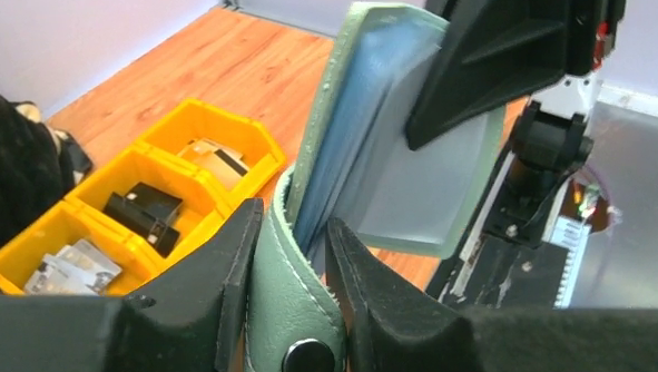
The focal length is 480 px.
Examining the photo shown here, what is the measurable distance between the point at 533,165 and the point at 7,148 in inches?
26.04

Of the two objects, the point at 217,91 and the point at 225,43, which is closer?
the point at 217,91

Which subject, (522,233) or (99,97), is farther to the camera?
(99,97)

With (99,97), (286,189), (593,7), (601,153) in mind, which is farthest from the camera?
(99,97)

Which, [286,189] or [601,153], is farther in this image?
[601,153]

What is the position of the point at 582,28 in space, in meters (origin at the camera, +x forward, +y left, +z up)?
(0.196, -0.102, 0.063)

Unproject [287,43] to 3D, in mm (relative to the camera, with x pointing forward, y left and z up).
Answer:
(957, 84, 287)

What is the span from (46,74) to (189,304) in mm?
883

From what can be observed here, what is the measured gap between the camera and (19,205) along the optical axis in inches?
22.67

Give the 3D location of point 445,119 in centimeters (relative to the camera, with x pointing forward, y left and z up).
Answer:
(18.8, -4.5, 2.6)

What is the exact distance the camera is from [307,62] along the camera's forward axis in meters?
0.914

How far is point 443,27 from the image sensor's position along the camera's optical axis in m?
0.180

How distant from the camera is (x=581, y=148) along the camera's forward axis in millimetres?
566

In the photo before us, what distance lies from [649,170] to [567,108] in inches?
9.83

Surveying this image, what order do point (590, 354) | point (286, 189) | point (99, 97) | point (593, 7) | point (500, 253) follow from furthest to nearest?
point (99, 97) → point (500, 253) → point (593, 7) → point (286, 189) → point (590, 354)

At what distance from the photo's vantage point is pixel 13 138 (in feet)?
1.960

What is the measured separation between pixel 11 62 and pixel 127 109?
0.636 feet

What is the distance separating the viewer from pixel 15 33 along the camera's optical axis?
0.726 metres

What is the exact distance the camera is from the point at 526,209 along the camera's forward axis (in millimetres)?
651

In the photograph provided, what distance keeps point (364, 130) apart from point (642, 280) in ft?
1.898

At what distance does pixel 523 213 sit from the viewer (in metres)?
0.648

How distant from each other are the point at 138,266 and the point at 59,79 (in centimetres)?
46.7

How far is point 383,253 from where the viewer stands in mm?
615
